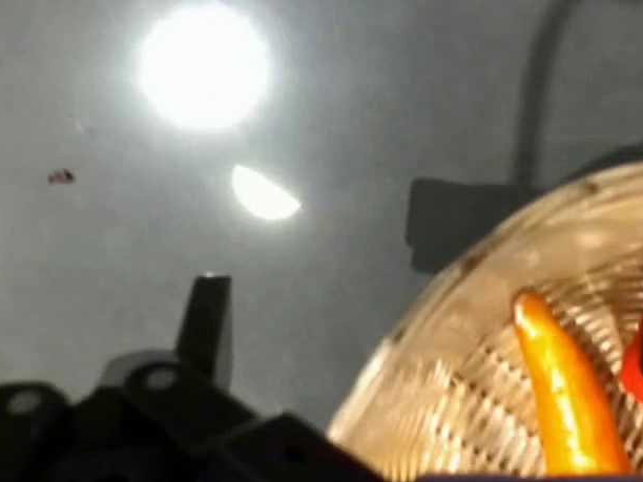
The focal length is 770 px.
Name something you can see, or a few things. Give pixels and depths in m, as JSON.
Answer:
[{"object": "basket", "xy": [432, 374], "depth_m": 0.234}]

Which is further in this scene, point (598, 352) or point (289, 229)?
point (289, 229)

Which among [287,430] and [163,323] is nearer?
[287,430]

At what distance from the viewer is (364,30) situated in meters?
0.243

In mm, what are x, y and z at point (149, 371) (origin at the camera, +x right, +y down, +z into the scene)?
(-26, 20, 116)

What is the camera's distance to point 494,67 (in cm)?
23.9

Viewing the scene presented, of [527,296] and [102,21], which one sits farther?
[102,21]

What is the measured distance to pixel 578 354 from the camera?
0.733 feet

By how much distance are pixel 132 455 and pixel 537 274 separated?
0.148 m

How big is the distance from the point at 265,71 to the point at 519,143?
0.277 ft

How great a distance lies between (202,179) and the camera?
264 millimetres

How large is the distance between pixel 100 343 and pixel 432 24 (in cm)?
16.4

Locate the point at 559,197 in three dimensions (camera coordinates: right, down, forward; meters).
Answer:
(0.060, -0.011, 0.196)

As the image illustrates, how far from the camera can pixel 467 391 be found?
247 mm

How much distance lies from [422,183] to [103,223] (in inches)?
4.49

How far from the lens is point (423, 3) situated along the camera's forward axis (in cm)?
23.8

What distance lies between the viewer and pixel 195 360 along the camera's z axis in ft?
0.415

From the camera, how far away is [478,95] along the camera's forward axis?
0.241 m
